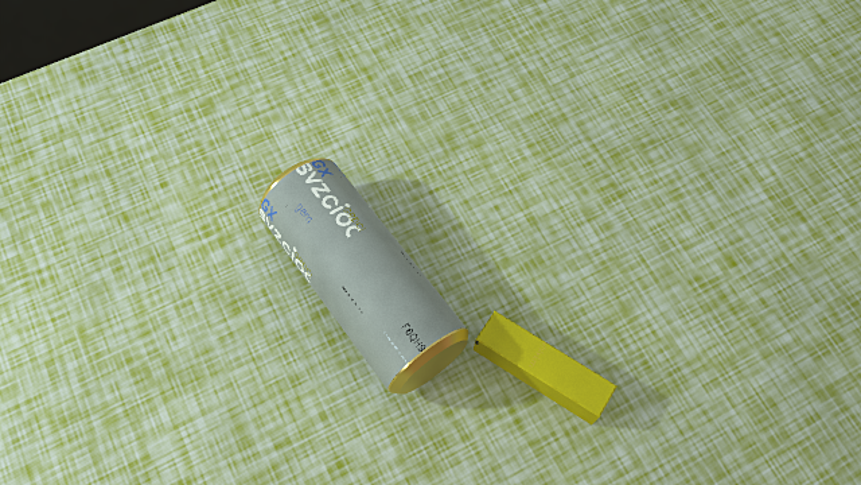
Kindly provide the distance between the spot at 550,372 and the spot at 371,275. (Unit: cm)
10.9 cm
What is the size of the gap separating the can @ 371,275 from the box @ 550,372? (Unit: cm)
0.5 cm
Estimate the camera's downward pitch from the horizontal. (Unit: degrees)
67 degrees
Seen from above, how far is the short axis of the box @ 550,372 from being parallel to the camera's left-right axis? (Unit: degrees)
59 degrees
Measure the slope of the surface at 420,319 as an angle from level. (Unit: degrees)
11 degrees
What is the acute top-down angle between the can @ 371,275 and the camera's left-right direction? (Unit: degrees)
53 degrees
